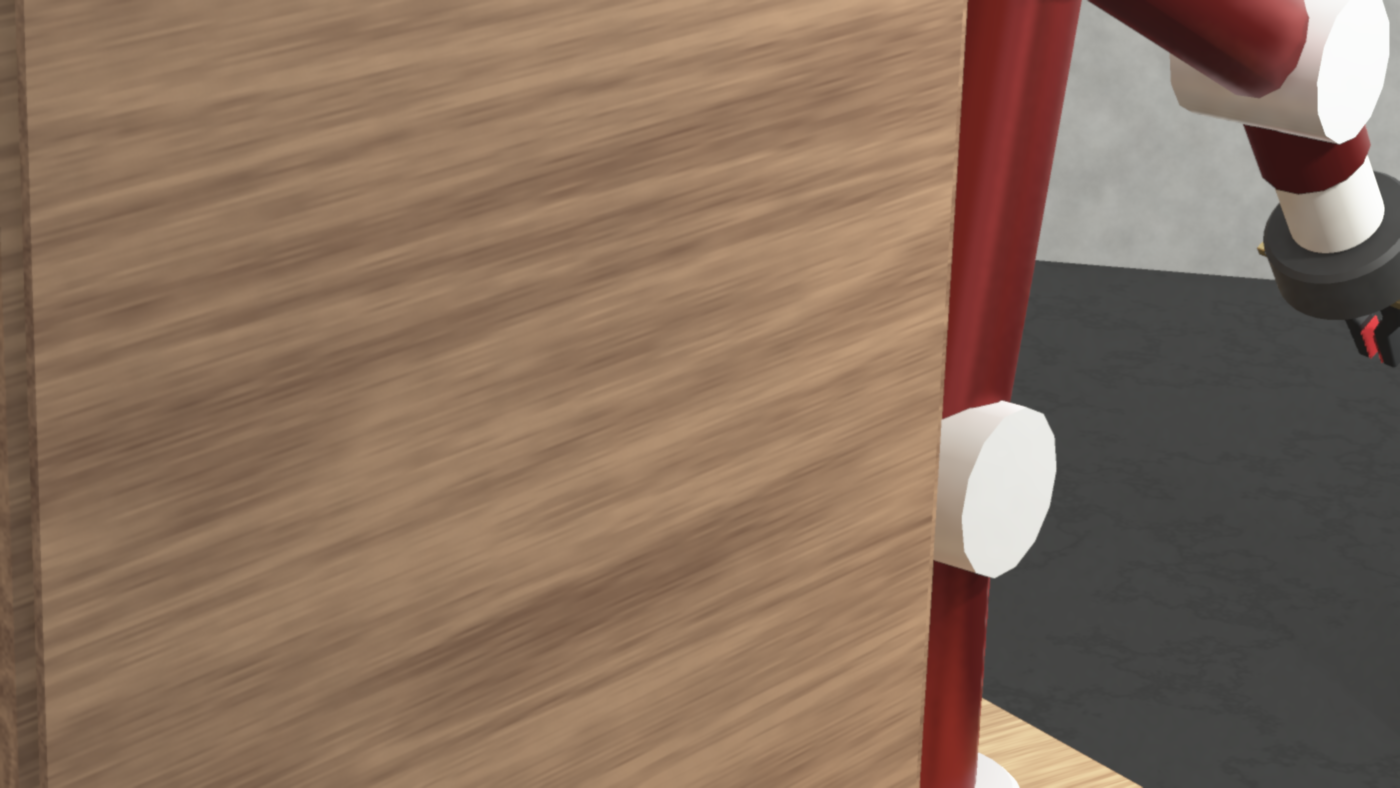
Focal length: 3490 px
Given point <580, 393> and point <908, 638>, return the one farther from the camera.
point <908, 638>
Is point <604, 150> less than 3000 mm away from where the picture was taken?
Yes.
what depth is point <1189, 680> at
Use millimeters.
3331
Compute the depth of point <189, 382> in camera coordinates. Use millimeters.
1000
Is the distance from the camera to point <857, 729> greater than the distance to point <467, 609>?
Yes.
